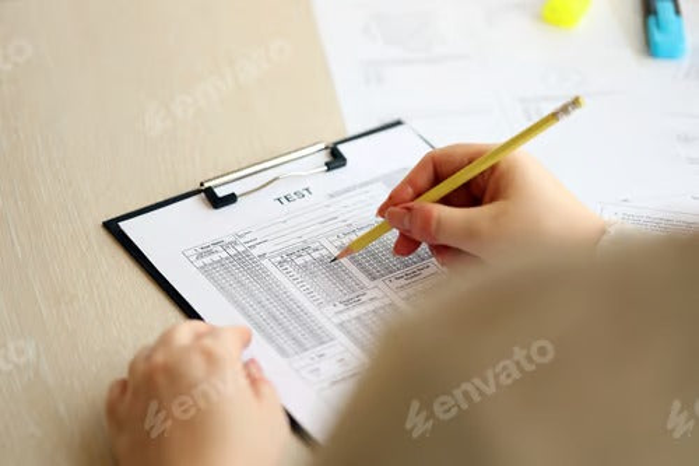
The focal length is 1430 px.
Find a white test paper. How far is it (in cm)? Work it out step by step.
Position in the image: (297, 269)
Edge pixels: (185, 297), (425, 249)
Span in the image = sqrt((425 - 185)**2 + (297 - 249)**2) = 245 px
True span ~ 16.7 cm
Depth = focal length * true span / span in the image = 1430 * 16.7 / 245 = 97.5 cm
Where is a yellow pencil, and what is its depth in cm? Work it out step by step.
Position in the image: (470, 170)
Edge pixels: (333, 259), (582, 100)
Span in the image = sqrt((582 - 333)**2 + (259 - 100)**2) = 295 px
True span ~ 20.1 cm
Depth = focal length * true span / span in the image = 1430 * 20.1 / 295 = 97.4 cm
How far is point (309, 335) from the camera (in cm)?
92.9
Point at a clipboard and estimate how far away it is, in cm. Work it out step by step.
Position in the image: (228, 202)
Edge pixels: (144, 269), (401, 121)
Span in the image = sqrt((401 - 144)**2 + (269 - 121)**2) = 297 px
True span ~ 21.3 cm
Depth = focal length * true span / span in the image = 1430 * 21.3 / 297 = 102.6 cm
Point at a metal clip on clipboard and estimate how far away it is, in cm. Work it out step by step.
Position in the image: (267, 165)
Edge pixels: (204, 193), (339, 151)
Span in the image = sqrt((339 - 204)**2 + (193 - 151)**2) = 141 px
True span ~ 10.1 cm
Depth = focal length * true span / span in the image = 1430 * 10.1 / 141 = 102.4 cm
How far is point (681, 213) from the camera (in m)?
1.037
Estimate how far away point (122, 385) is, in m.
0.886
